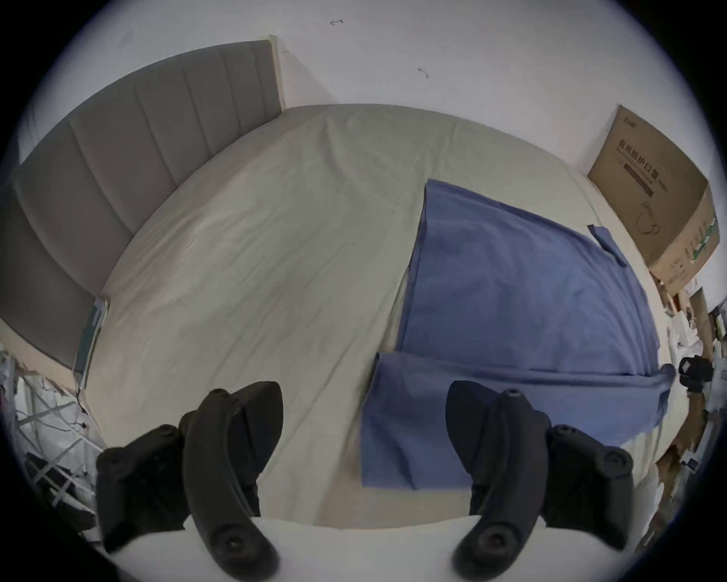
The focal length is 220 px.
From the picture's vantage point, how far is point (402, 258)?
225mm

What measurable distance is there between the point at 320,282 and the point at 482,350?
0.551ft

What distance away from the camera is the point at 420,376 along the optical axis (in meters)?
0.160

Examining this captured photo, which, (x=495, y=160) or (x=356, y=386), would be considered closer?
(x=356, y=386)

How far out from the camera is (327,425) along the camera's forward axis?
144 millimetres

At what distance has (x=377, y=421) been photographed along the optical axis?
0.472ft

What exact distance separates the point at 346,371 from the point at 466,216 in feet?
0.825

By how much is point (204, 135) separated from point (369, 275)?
614mm

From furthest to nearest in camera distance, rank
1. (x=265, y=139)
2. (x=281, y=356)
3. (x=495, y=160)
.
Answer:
(x=265, y=139) → (x=495, y=160) → (x=281, y=356)

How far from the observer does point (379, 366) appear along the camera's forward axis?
165 mm

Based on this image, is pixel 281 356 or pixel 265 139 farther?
pixel 265 139

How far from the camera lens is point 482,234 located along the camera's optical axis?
249mm

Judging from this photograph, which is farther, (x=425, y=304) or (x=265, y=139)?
(x=265, y=139)

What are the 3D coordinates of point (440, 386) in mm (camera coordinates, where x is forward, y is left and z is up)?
(156, -62, -76)

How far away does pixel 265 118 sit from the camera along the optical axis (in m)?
0.576

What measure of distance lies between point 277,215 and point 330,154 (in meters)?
0.197

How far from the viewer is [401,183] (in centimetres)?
30.2

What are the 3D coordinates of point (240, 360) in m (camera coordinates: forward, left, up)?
(0.166, 0.110, -0.062)

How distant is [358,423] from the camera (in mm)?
145

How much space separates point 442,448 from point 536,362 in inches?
5.14

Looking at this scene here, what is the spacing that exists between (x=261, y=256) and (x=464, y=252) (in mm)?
235

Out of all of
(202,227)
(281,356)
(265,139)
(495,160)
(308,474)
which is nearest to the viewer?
(308,474)

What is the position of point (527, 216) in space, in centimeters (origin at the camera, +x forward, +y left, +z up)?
(26.8, -26.3, 12.1)
